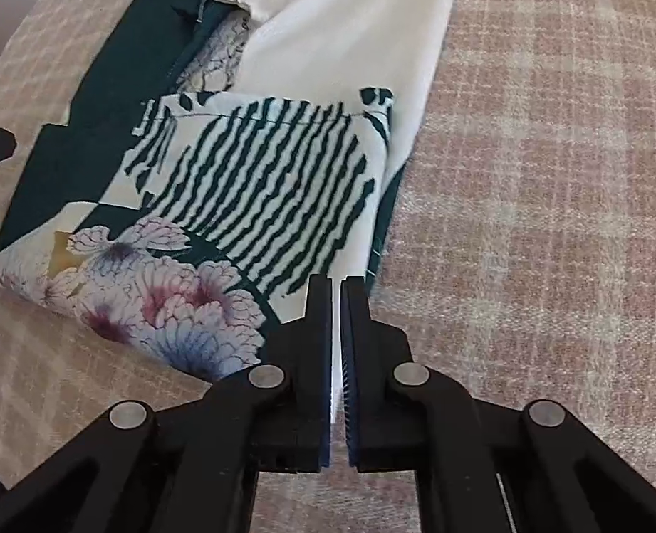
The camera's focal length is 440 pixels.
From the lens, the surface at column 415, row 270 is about 167 mm away.
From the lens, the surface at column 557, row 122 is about 164 mm away.
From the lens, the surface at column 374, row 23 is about 206 mm away.
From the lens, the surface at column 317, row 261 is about 168 mm away.
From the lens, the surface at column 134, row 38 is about 259 mm away.
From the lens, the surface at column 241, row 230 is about 182 mm away.
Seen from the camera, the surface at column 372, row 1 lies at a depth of 211 mm.
